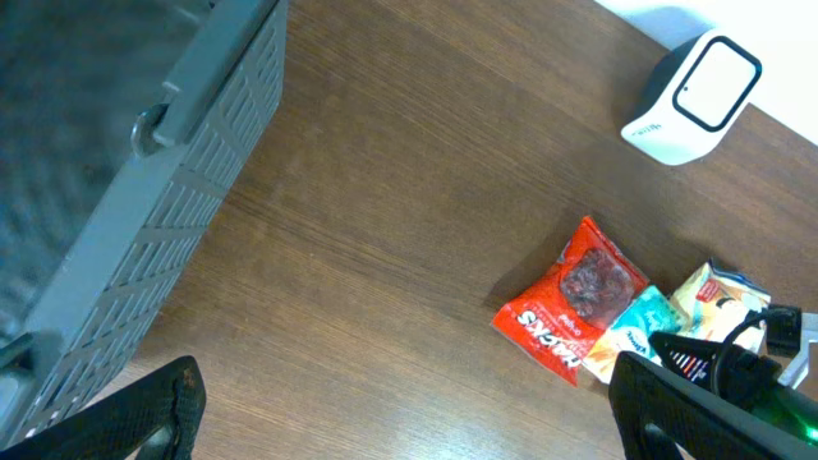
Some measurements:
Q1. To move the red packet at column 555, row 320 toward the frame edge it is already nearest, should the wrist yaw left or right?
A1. left

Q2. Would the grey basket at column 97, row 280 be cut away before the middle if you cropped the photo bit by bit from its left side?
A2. yes

